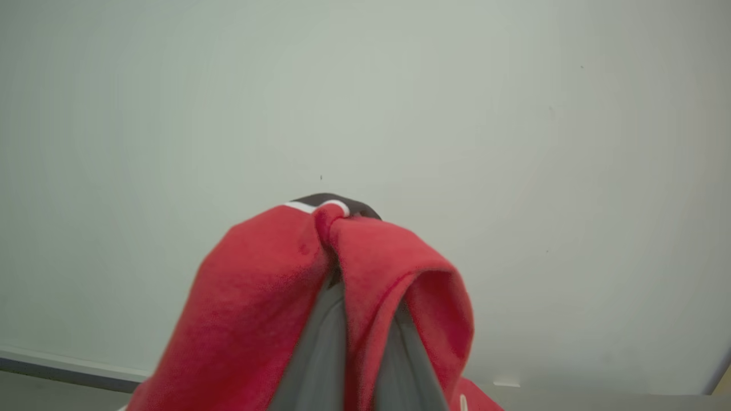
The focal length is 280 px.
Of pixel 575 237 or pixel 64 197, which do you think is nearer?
pixel 64 197

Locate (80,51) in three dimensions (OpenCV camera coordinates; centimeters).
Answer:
(-51.1, -31.9, 46.8)

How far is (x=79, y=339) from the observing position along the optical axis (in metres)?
0.592

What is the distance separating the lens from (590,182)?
598 mm

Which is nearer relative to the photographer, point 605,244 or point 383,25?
point 383,25

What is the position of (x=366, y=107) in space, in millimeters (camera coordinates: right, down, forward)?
(5, -229, 531)

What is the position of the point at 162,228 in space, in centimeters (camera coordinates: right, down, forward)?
(-40.3, 0.1, 55.2)

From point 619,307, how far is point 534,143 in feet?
1.649

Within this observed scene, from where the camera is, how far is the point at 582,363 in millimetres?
717

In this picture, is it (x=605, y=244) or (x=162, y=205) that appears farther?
(x=605, y=244)

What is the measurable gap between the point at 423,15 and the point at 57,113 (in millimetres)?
704

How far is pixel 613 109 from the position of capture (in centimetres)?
56.1

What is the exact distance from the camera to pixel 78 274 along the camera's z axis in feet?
1.831

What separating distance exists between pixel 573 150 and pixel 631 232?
26.9cm

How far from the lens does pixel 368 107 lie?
531 millimetres

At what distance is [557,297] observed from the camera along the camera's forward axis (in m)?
0.659

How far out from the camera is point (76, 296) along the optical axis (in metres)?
0.569

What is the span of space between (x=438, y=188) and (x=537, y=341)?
0.477 metres

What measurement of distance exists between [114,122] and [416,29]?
0.587 m

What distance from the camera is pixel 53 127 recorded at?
1.615ft

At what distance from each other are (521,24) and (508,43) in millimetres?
42
